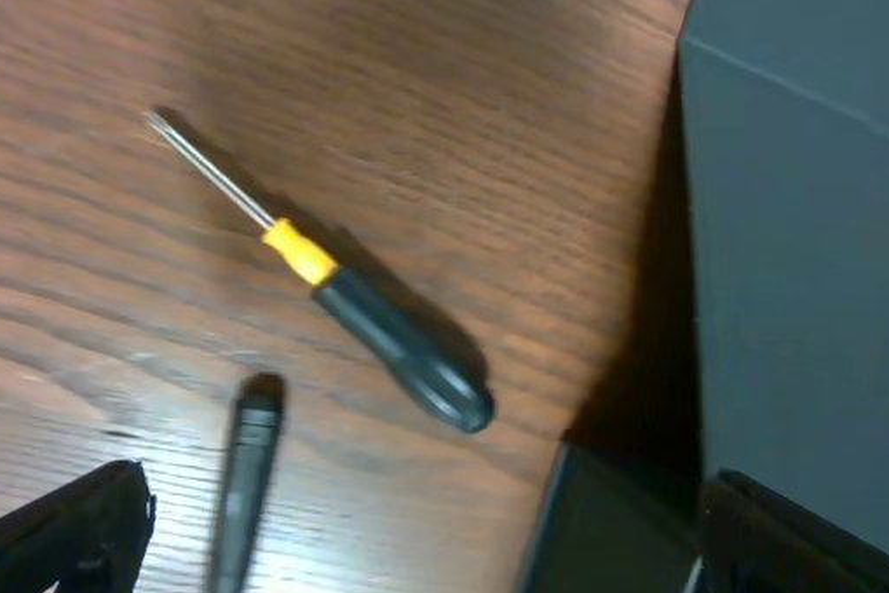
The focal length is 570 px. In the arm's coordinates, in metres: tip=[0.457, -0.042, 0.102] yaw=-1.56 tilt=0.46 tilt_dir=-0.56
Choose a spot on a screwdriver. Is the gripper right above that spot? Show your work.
Screwdriver: at (436, 381)
Where the gripper would land: (345, 371)
Gap right in the image ≈ 0.028 m
Gap up in the image ≈ -0.001 m
Image right, in the arm's axes = (cos(yaw), sin(yaw)) = (cos(-1.56), sin(-1.56)) = (0.011, -1.000)
Image up, in the arm's axes = (-sin(yaw), cos(yaw)) = (1.000, 0.011)
Move = gap right * image right + gap up * image up = 0.028 * (0.011, -1.000) + (-0.001) * (1.000, 0.011) = (-0.001, -0.028) m
Target = tip + move = (0.457, -0.042) + (-0.001, -0.028) = (0.456, -0.070) m
Length of the move = sqrt((-0.001)^2 + (-0.028)^2) = 0.028 m
Lined up (within 0.02 m)? 0.028 >= 0.02, so no
